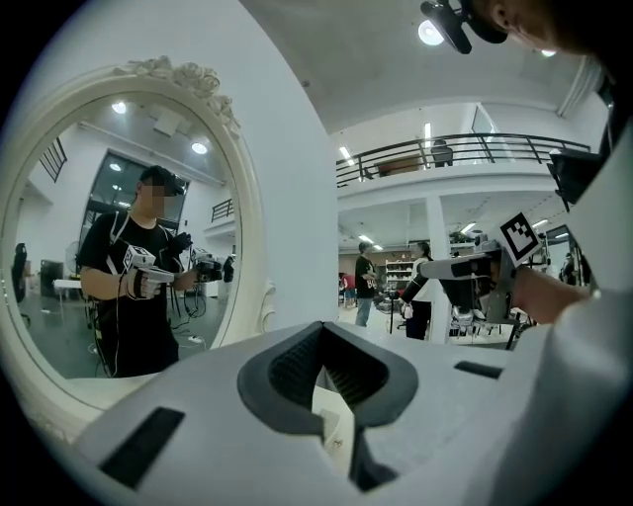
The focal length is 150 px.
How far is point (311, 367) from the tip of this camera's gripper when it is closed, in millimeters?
38

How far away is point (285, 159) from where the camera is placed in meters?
0.432

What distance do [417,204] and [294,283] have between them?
9.124 feet

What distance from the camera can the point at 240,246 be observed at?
312 mm

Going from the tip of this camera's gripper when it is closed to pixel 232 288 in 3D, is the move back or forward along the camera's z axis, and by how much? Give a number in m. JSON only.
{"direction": "forward", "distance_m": 0.189}

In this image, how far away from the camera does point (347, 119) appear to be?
9.966 feet

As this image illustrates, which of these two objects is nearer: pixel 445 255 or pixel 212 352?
pixel 212 352

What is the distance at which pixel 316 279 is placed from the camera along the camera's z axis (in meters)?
0.595

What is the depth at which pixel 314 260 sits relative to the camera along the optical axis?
0.579 metres

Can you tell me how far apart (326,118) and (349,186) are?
7.503 ft

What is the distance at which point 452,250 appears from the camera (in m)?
1.830

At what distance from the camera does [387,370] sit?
4.9cm

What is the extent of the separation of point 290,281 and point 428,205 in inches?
98.47

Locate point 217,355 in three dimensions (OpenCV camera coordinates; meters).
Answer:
(-0.049, 0.051, 0.055)

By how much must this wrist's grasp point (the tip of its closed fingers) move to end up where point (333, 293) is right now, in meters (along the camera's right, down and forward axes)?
(0.070, 0.166, 0.638)

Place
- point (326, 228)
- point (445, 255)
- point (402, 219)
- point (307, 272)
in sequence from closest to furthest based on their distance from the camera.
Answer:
1. point (307, 272)
2. point (326, 228)
3. point (445, 255)
4. point (402, 219)

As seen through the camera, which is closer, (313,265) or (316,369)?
(316,369)

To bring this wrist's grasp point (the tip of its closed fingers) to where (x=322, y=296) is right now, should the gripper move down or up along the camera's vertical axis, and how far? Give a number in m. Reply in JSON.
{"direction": "down", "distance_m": 0.150}

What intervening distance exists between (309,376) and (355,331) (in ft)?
0.144

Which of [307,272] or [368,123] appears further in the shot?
[368,123]

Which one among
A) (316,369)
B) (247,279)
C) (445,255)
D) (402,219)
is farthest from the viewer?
(402,219)

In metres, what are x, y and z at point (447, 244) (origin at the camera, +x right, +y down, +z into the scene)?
(1.914, -0.088, 1.805)

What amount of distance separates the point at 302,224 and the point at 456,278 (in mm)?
450

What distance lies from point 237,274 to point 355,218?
3.370 metres

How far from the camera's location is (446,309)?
5.246ft

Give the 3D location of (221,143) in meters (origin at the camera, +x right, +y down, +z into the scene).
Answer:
(-0.212, -0.233, 0.248)

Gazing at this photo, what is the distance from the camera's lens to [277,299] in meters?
0.385
